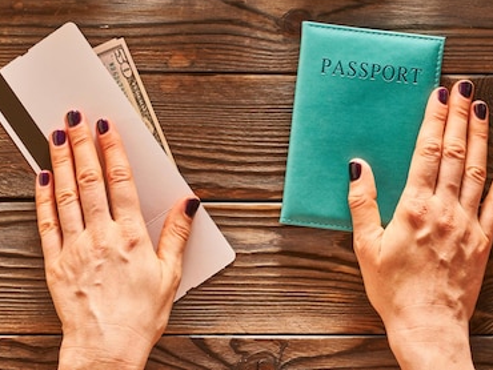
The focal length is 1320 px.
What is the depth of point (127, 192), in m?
0.87
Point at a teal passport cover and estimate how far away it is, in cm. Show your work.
Pixel: (355, 117)
Edges: (312, 226), (389, 32)
Span in pixels = sqrt((389 - 312)^2 + (226 - 32)^2) = 209 px
True span: about 14.1 cm
Distance = focal length * true span / span in pixels = 1320 * 14.1 / 209 = 89.1 cm
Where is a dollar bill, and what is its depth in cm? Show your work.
Pixel: (131, 85)
Edges: (107, 43), (173, 160)
Span in pixels = sqrt((173 - 107)^2 + (160 - 43)^2) = 134 px
True span: about 9.1 cm
Distance = focal length * true span / span in pixels = 1320 * 9.1 / 134 = 89.6 cm
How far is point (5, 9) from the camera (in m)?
0.89
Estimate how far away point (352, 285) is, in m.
0.89
